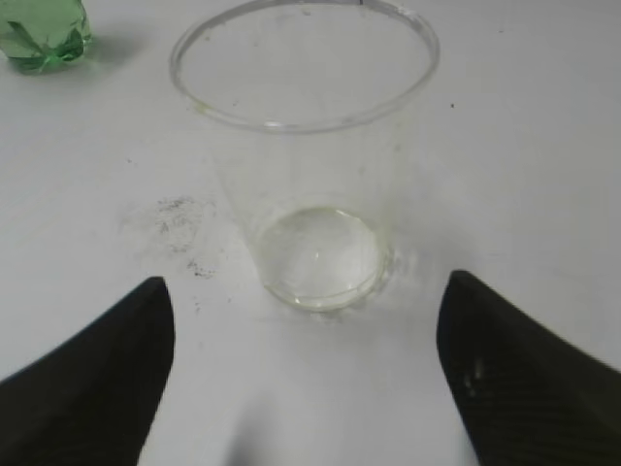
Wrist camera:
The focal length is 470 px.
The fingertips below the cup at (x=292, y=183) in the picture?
yes
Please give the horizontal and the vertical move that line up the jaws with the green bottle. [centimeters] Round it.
left by 16 cm; up by 5 cm
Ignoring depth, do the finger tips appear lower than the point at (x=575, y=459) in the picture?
no
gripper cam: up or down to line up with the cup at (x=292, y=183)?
up
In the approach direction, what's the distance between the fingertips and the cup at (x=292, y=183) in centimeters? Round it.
3 cm
